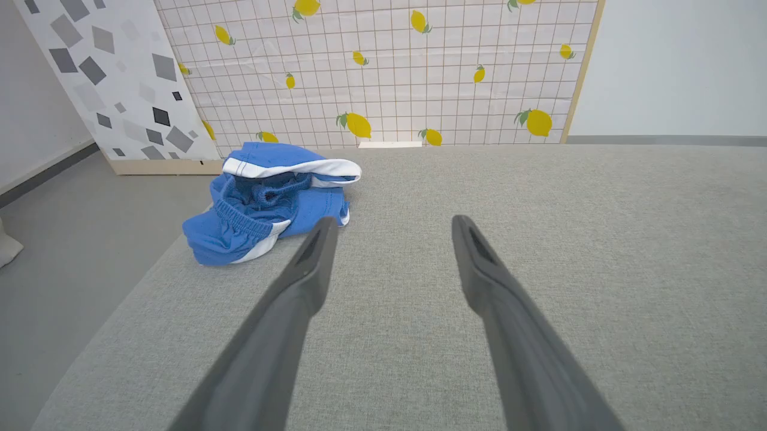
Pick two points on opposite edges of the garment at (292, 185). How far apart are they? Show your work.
Actual size ~ 18.9 cm
Opposite edges: (183, 226), (354, 162)
Size in pixels = sqrt((354 - 183)**2 + (226 - 162)**2) = 183 px
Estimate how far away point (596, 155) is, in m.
0.425
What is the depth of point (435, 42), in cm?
81.6
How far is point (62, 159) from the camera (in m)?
1.373
